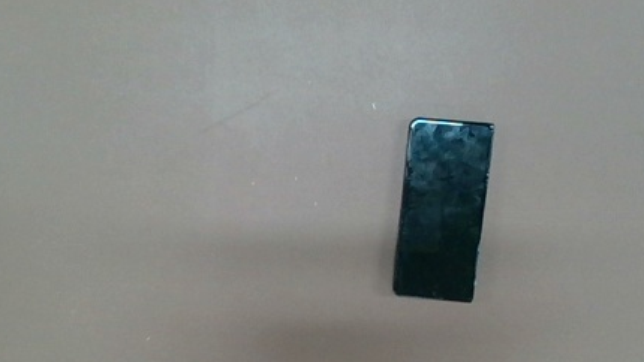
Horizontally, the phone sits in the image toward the right.
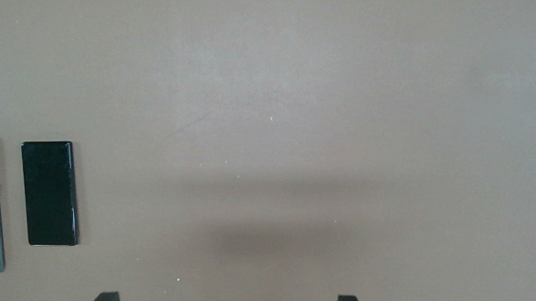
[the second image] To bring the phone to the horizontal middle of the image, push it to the right.
